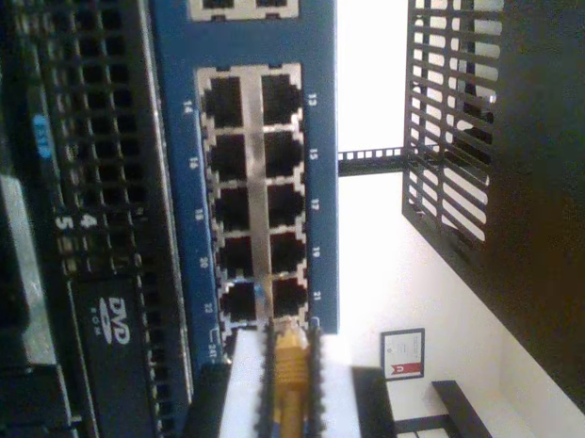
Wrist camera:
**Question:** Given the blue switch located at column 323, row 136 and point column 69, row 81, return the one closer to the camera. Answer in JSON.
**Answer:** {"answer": "point column 69, row 81"}

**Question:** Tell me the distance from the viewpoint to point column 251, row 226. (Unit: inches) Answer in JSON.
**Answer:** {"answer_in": 6.2}

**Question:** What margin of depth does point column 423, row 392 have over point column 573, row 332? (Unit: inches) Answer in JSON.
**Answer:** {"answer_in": 144.8}

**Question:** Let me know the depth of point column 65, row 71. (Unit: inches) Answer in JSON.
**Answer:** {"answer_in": 5.0}

